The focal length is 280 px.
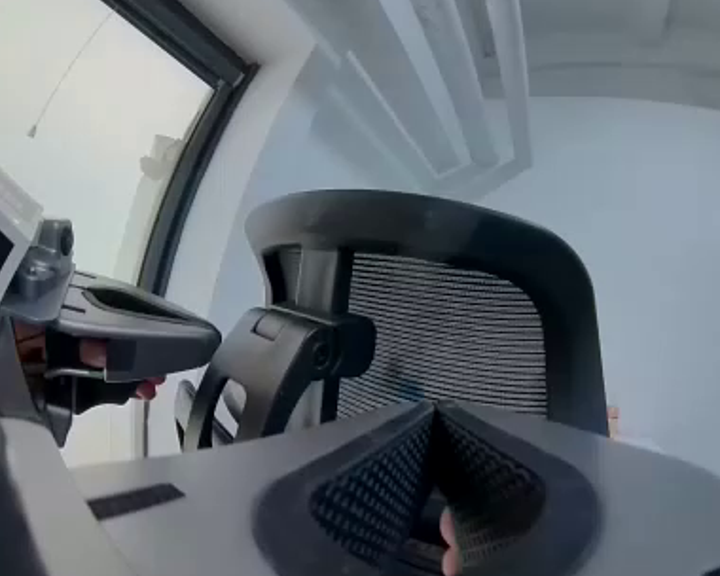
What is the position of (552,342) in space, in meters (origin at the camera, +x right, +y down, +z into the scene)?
(0.090, 0.028, 0.115)

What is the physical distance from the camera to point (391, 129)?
0.942 meters

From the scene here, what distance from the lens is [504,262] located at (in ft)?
0.361

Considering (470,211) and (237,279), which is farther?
(237,279)

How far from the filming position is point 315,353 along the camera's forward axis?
13.6cm

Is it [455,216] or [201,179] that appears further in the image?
[201,179]

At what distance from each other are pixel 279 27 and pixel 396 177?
0.651m

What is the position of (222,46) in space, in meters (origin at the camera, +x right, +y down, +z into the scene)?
(-0.492, -0.744, 0.746)

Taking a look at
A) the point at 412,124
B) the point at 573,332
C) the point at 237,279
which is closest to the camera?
the point at 573,332

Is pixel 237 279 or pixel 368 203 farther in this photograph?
pixel 237 279

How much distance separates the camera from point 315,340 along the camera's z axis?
135mm

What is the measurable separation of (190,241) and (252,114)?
1.239 feet

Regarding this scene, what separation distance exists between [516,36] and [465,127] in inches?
18.67

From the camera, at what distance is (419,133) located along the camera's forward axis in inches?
39.56

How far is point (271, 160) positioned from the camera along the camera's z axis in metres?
0.669

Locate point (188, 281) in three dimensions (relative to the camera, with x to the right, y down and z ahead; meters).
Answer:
(-0.415, -0.011, 0.682)

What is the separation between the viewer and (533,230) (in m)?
0.101

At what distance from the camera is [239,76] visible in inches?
32.54

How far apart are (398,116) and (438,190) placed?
437 millimetres

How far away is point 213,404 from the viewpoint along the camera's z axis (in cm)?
14.9

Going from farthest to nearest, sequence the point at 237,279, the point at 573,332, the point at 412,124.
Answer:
the point at 412,124 > the point at 237,279 > the point at 573,332

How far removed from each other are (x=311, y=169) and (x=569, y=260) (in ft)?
2.531

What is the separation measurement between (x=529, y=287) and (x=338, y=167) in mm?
826
